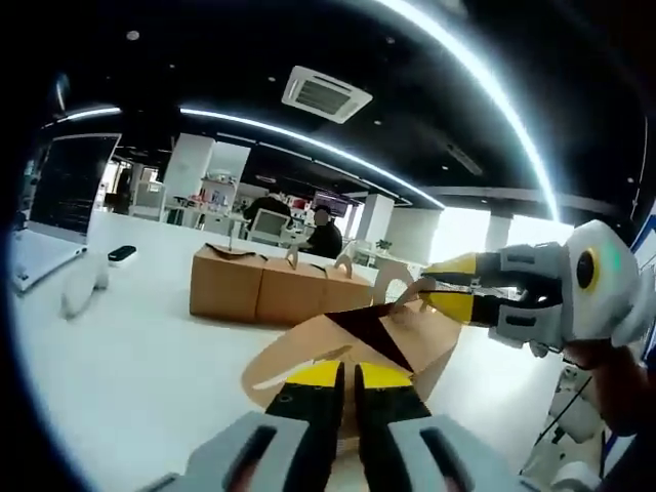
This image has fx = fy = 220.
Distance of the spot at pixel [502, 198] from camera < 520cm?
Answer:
yes
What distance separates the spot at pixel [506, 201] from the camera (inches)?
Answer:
Its depth is about 130.0in.
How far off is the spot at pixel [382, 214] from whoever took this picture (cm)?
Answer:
The camera is 509.3cm from the spot at pixel [382, 214].
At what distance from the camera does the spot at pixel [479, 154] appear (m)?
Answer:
I'd say 2.413m.
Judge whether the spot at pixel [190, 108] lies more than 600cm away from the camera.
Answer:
no
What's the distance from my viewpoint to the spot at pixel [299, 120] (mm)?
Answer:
Depth: 2829mm.
